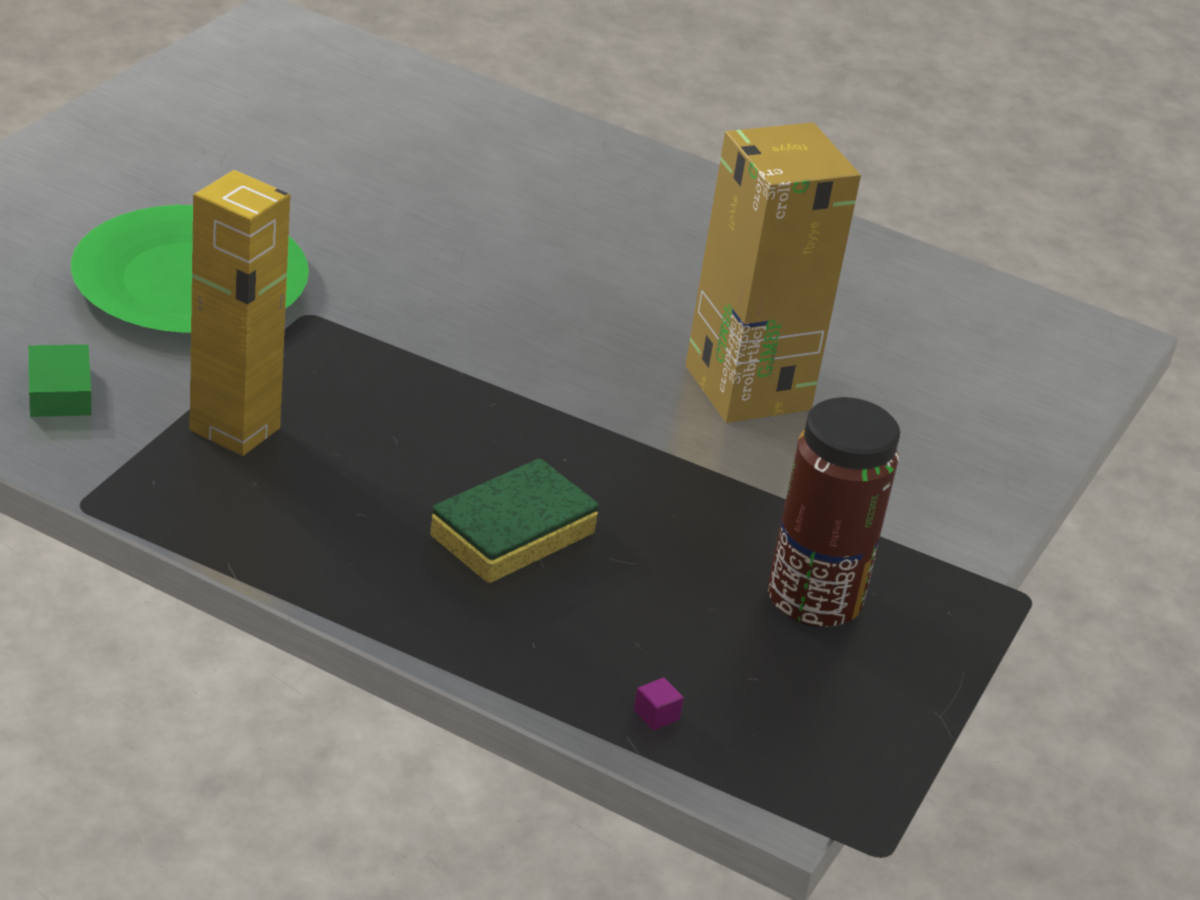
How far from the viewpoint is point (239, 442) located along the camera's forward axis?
4.984 feet

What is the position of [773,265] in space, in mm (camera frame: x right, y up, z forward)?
(114, 121, 1547)

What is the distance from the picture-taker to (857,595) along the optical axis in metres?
1.444

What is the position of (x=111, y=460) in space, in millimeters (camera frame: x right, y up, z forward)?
(-313, -7, 1507)

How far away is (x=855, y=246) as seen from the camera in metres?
1.827

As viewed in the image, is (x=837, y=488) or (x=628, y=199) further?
(x=628, y=199)

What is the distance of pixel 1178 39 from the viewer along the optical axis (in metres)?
4.174

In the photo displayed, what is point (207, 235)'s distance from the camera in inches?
56.80

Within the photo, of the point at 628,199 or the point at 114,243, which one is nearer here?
the point at 114,243

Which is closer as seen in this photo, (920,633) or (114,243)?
(920,633)

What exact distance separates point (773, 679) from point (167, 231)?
596mm

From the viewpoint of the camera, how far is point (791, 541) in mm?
1425

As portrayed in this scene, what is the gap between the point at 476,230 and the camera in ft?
5.842

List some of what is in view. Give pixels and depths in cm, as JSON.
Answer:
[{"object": "block", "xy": [658, 703], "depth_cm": 135.4}, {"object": "box", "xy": [238, 310], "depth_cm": 146.0}]

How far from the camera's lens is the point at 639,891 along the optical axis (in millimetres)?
2404

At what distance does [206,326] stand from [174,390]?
106 millimetres

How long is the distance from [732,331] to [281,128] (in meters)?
0.477

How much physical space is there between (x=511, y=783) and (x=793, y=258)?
3.588ft
